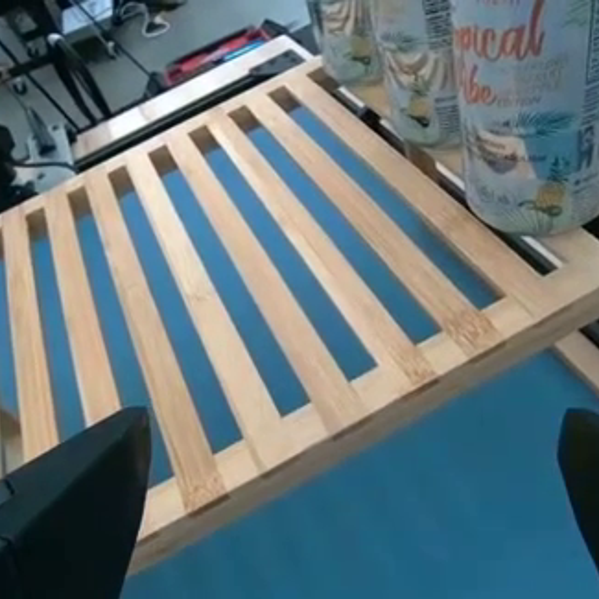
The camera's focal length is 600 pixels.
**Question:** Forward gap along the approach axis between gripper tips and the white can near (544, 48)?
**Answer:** 3.7 inches.

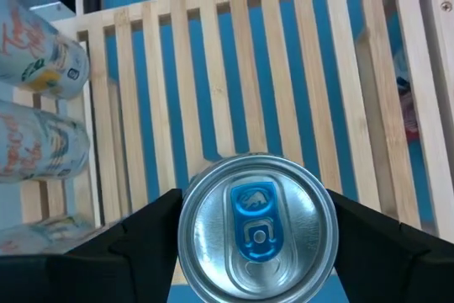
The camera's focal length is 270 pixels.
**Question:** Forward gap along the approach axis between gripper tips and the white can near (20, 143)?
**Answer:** 2.5 inches.

